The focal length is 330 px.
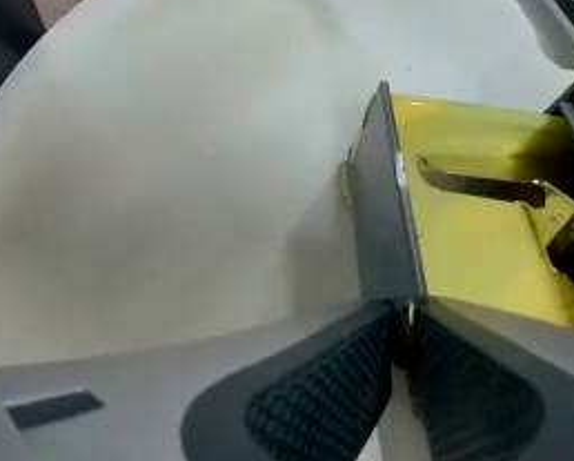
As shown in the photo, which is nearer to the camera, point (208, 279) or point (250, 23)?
point (208, 279)

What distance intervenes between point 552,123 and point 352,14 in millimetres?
164

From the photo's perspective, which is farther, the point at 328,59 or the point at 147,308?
the point at 328,59

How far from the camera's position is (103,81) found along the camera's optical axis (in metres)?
0.174

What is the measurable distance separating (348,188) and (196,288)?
80mm

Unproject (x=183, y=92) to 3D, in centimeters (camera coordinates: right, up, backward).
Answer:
(-5.9, 6.9, -17.6)

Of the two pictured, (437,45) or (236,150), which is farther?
(437,45)

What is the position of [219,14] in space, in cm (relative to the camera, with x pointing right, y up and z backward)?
(-5.3, 13.4, -19.7)

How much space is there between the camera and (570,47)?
8.5 centimetres

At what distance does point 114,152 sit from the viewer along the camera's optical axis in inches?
6.39

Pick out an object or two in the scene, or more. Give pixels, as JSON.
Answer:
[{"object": "pulled-out yellow drawer", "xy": [528, 275]}]

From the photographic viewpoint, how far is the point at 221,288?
14.8 cm

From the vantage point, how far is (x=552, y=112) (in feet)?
0.414

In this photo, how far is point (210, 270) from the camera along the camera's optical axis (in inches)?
5.90

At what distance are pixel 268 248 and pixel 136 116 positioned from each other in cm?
9.3

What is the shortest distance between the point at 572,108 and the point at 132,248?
212mm

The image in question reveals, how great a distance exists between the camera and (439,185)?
0.465 feet

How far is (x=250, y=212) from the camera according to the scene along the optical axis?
0.522ft
